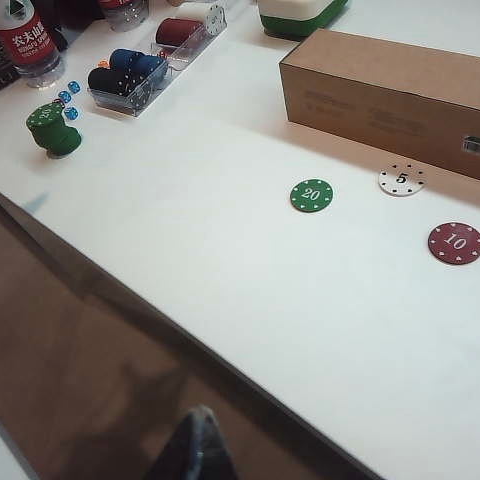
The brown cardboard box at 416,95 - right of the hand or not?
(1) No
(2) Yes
(2) Yes
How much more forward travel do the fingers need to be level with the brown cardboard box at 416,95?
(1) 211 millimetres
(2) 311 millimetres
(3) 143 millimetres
(2) 311 millimetres
